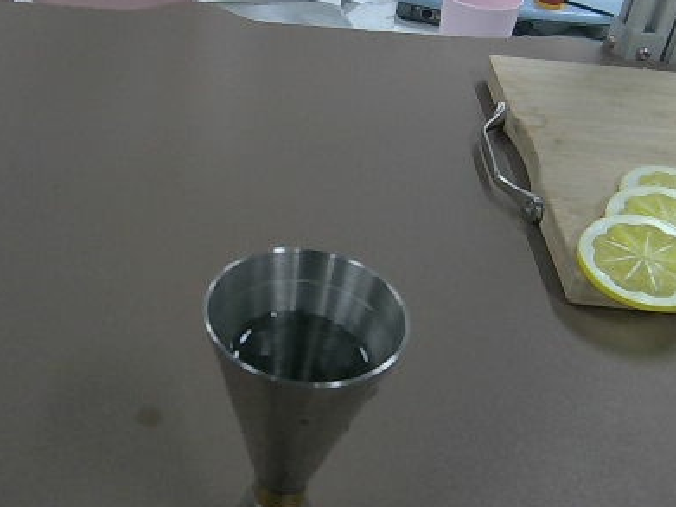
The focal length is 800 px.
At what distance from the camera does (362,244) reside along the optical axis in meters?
0.401

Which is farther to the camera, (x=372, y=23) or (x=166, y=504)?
(x=372, y=23)

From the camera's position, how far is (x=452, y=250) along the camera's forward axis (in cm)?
40.5

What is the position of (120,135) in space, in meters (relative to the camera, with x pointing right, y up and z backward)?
(-0.127, 0.068, -0.457)

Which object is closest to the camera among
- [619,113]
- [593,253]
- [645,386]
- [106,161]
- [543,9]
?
[645,386]

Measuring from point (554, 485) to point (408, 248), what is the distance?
139 millimetres

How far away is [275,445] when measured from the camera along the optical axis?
0.633ft

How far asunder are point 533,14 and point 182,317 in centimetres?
67.0

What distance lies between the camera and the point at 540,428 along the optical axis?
0.322 m

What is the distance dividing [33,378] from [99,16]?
36.3 cm

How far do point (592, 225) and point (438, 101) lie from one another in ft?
0.575

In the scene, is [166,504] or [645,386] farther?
[645,386]

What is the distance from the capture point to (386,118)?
0.506 meters

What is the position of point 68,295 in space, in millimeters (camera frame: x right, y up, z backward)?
(-119, -18, -347)

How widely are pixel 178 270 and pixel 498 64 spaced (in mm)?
286

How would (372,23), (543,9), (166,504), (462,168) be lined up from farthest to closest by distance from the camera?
(543,9) > (372,23) > (462,168) > (166,504)

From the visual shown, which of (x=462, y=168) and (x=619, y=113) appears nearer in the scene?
(x=462, y=168)

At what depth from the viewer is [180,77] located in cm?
52.1

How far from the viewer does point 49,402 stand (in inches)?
11.79

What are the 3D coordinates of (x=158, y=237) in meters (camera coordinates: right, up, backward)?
(-0.087, 0.007, -0.386)

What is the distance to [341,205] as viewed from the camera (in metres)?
0.427

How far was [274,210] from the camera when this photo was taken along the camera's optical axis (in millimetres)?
416

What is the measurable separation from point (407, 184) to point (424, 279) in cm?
8.2
